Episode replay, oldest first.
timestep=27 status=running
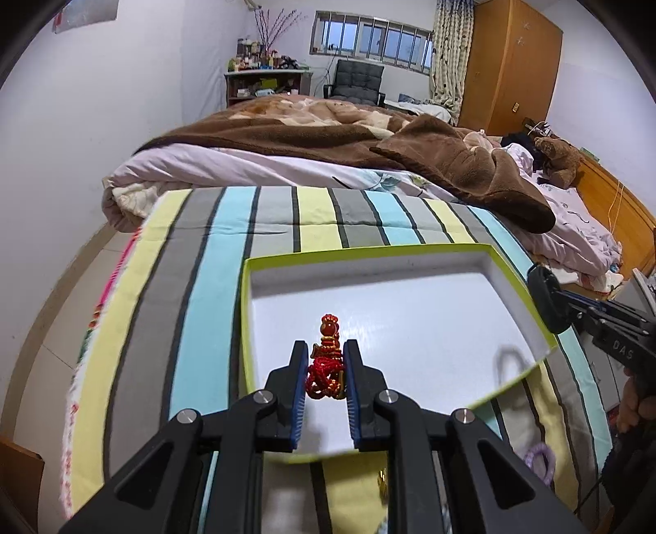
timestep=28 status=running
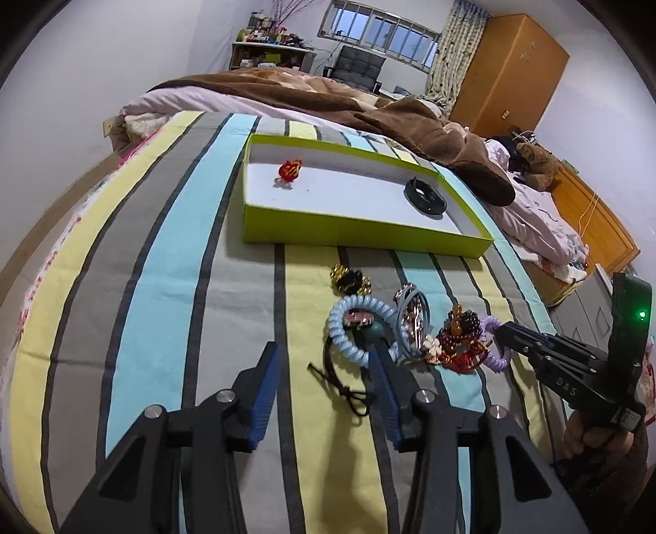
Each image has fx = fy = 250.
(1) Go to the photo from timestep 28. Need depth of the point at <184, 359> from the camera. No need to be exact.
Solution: 5 inches.
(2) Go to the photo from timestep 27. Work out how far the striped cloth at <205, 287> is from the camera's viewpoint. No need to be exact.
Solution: 8 inches.
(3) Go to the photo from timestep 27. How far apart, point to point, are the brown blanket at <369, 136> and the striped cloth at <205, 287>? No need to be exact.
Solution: 27 inches.
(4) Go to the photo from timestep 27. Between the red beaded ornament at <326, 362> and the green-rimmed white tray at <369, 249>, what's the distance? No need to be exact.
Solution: 5 inches.
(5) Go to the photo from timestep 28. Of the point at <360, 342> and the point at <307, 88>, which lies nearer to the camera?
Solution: The point at <360, 342>.
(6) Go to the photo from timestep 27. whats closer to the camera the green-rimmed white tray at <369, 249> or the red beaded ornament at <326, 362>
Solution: The red beaded ornament.
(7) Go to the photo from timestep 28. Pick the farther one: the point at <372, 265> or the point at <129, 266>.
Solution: The point at <372, 265>.
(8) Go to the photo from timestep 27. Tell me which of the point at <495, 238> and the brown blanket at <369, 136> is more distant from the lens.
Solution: The brown blanket at <369, 136>.
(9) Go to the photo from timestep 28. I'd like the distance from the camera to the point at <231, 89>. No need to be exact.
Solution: 20 inches.
